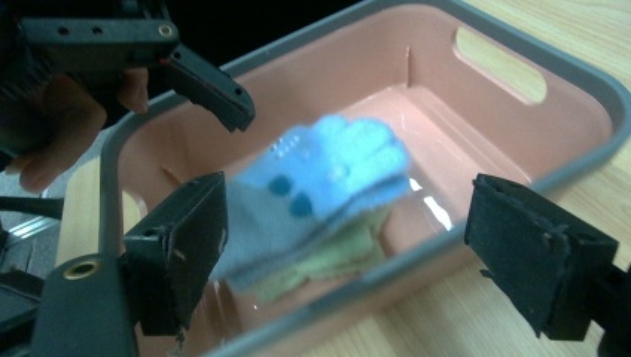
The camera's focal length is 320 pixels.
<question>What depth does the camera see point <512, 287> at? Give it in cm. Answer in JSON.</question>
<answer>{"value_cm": 7.8}</answer>
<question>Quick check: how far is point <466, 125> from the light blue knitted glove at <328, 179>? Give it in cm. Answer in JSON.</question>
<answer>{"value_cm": 15.2}</answer>
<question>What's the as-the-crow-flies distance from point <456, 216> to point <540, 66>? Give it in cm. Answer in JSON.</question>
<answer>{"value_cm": 10.4}</answer>
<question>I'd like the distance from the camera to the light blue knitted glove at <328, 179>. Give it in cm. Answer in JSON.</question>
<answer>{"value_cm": 17.8}</answer>
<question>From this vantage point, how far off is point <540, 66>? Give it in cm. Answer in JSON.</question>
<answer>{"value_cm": 18.3}</answer>
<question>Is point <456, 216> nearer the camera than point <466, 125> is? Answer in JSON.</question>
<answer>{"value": true}</answer>
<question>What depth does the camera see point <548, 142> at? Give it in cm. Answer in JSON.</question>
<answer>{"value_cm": 20.0}</answer>
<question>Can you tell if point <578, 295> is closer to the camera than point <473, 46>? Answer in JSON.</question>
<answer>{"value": true}</answer>
